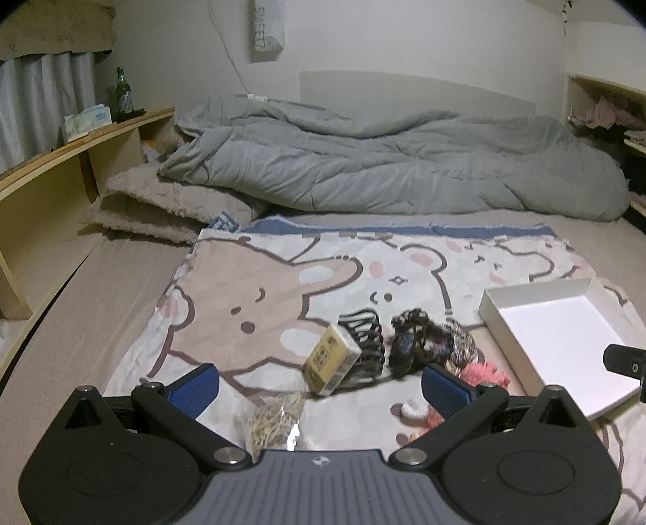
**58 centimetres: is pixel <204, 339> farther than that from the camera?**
no

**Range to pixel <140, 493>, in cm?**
Estimated at 3.8 centimetres.

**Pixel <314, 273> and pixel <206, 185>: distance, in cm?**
Around 39.3 centimetres, point to point.

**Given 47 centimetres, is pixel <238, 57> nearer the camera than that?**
no

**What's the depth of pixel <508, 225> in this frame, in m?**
It's 0.777 metres away.

